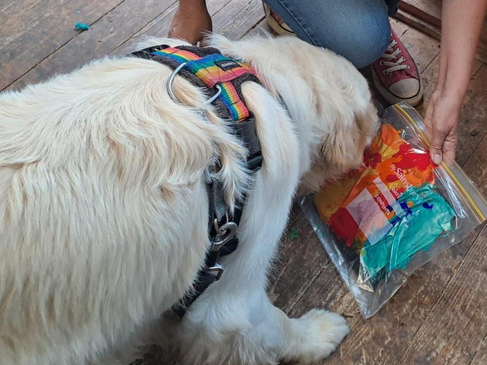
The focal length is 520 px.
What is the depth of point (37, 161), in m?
0.48
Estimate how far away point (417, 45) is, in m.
1.13
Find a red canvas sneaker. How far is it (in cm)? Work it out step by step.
Location: (397, 74)
Edges: (391, 31), (408, 104)
Size in the image = √((408 - 391)² + (104 - 31)²) = 75 px
Actual size ≈ 15.0 cm
Distance = focal length · actual size / size in the image = 520 · 15.0 / 75 = 104.0 cm
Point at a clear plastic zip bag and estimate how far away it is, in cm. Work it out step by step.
Location: (394, 210)
Edges: (346, 282), (428, 140)
Size in the image = √((428 - 346)² + (282 - 140)²) = 164 px
Actual size ≈ 26.0 cm
Distance = focal length · actual size / size in the image = 520 · 26.0 / 164 = 82.4 cm
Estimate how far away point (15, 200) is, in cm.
46.2
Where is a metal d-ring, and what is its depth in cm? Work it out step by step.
Location: (172, 81)
Edges: (167, 79), (217, 98)
Size in the image = √((217 - 167)² + (98 - 79)²) = 53 px
Actual size ≈ 5.5 cm
Distance = focal length · actual size / size in the image = 520 · 5.5 / 53 = 54.0 cm
